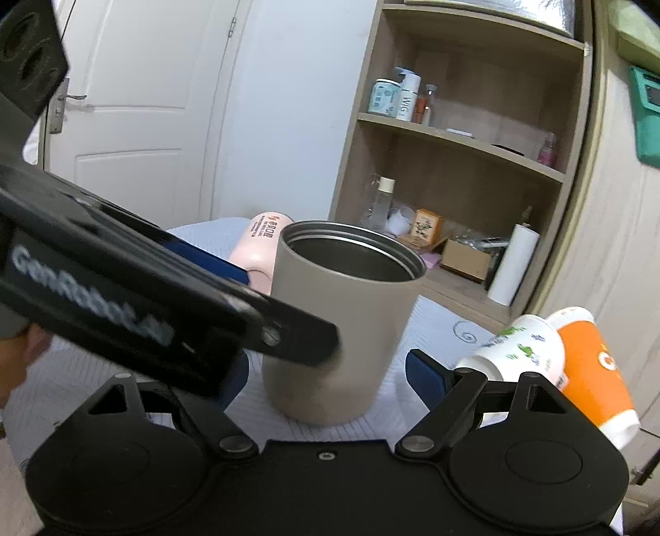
Question: How far away does point (105, 195) sit from the point where this was shot?
Options: 619 mm | 959 mm | 400 mm
Answer: 959 mm

Question: Can you tell how far point (270, 177) is from the camera?
Options: 1274 mm | 2329 mm
Answer: 1274 mm

Question: Can you tell how far point (205, 404) is from the camera?
Options: 131 mm | 240 mm | 71 mm | 440 mm
Answer: 71 mm

